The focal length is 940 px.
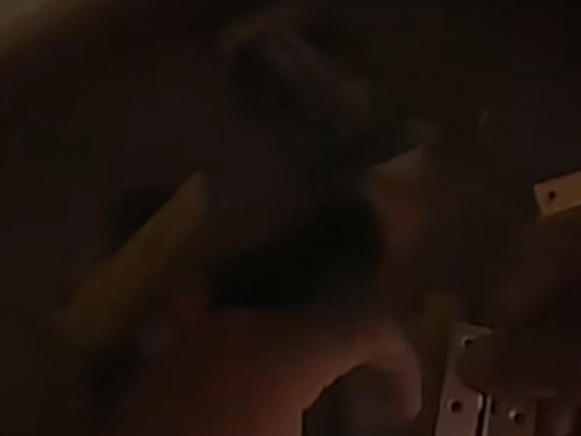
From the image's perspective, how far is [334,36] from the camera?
0.531 metres

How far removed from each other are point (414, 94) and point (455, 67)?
0.030m

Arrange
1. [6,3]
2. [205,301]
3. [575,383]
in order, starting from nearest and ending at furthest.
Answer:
[575,383], [205,301], [6,3]

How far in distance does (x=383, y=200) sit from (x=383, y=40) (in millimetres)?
112

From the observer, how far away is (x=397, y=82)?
0.519m

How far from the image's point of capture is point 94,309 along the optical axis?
435mm

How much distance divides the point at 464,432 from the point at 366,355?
0.060m

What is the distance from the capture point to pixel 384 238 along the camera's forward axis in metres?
0.449

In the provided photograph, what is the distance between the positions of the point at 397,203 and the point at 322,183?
0.041m

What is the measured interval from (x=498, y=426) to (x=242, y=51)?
0.853 ft

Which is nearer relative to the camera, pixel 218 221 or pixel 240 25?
pixel 218 221

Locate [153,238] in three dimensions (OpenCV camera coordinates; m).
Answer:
(-0.066, 0.009, 0.458)

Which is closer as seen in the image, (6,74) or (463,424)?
(463,424)

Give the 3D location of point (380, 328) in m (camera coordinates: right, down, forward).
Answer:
(0.034, 0.041, 0.357)

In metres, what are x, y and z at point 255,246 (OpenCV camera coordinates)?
(-0.017, 0.014, 0.455)

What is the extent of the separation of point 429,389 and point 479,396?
2.1 cm

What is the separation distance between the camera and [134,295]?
17.26 inches

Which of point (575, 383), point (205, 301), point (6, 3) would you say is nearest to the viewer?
point (575, 383)

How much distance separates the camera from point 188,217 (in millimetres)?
465

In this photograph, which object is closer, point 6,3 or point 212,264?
point 212,264

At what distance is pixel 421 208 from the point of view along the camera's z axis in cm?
46.4

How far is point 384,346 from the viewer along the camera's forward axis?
355 mm

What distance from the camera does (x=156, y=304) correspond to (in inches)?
17.10
